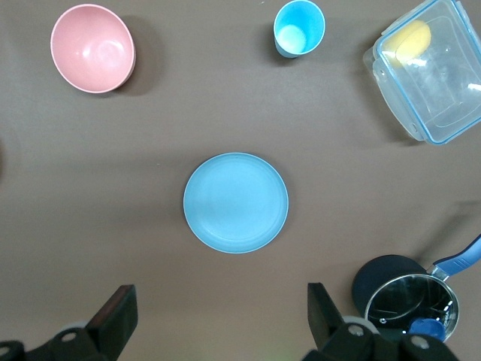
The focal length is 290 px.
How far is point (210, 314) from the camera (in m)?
0.628
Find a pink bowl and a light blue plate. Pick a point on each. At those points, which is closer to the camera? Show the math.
Pink bowl: pixel (92, 48), depth ≈ 51.0 cm
Light blue plate: pixel (236, 199), depth ≈ 57.2 cm
Compare the depths: 51.0 < 57.2
Closer: pink bowl
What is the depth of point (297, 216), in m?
0.580
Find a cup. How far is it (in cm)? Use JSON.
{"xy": [299, 22], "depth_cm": 47.9}
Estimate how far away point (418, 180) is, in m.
0.558
